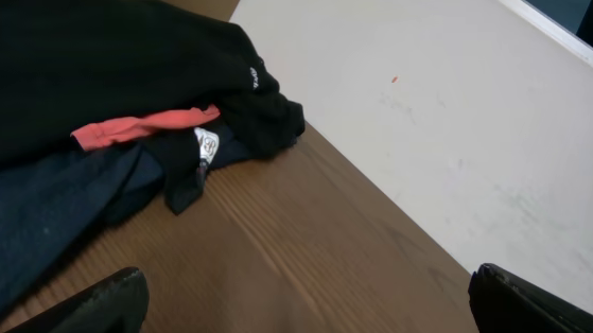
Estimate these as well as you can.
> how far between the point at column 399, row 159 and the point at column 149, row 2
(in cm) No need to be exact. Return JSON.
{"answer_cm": 46}
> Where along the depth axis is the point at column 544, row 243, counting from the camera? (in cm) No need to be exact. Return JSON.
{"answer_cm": 53}
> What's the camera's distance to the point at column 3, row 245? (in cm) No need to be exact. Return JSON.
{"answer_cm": 19}
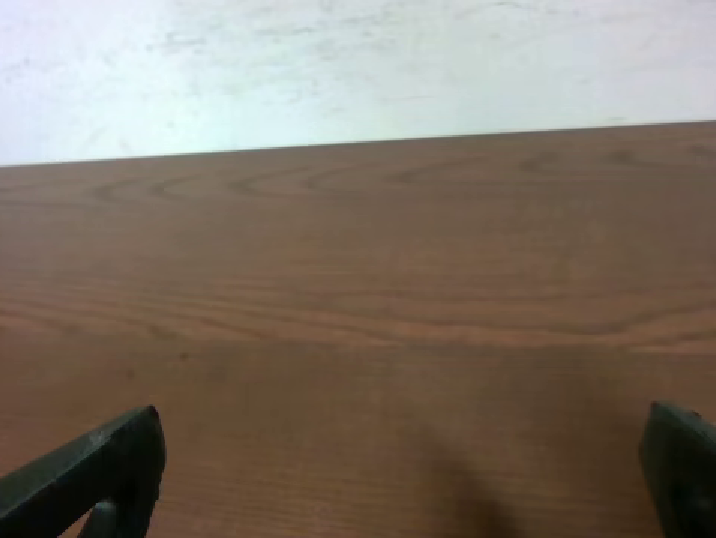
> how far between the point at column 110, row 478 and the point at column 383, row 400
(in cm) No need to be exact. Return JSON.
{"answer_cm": 22}
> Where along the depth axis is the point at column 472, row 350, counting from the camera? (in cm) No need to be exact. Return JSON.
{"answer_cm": 31}
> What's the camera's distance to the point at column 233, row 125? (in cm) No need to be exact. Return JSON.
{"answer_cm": 66}
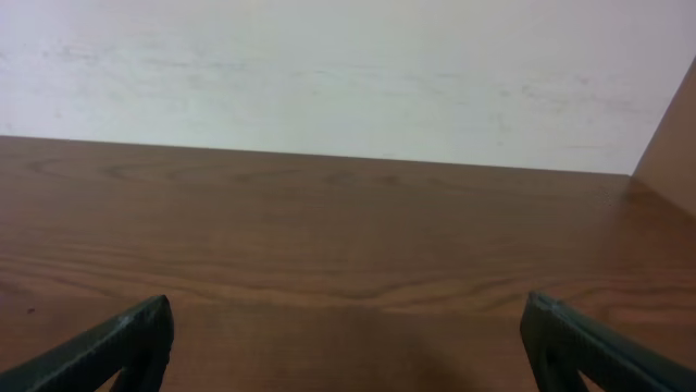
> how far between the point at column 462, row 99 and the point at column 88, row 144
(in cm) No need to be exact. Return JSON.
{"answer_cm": 64}
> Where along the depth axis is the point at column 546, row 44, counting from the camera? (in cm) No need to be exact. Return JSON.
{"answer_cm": 54}
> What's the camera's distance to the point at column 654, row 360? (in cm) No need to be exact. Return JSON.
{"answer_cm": 6}
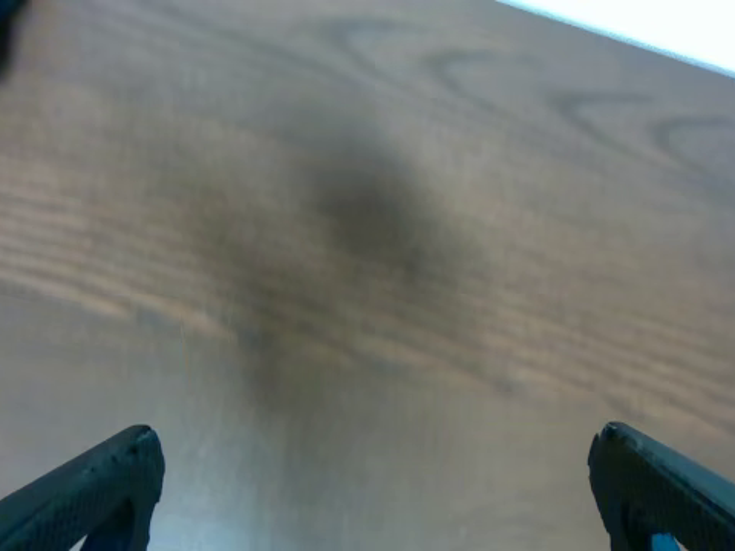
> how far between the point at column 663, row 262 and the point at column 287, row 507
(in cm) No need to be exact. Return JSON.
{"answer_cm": 32}
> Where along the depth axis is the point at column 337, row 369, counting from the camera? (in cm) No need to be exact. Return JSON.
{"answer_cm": 30}
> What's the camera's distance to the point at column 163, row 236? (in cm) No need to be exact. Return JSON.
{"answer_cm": 31}
